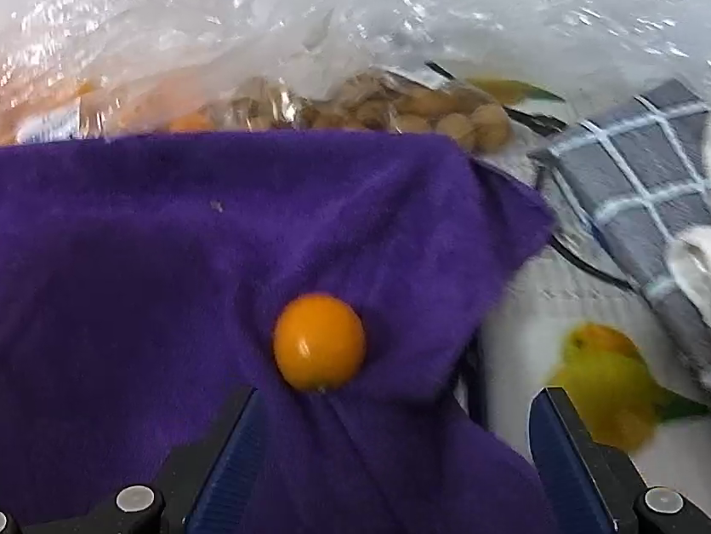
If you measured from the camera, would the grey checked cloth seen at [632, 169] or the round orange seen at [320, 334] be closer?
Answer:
The round orange.
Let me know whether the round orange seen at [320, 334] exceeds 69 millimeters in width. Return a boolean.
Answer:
False
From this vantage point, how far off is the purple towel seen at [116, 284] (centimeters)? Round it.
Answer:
22 centimeters.
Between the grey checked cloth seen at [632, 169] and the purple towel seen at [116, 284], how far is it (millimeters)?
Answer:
248 millimeters.
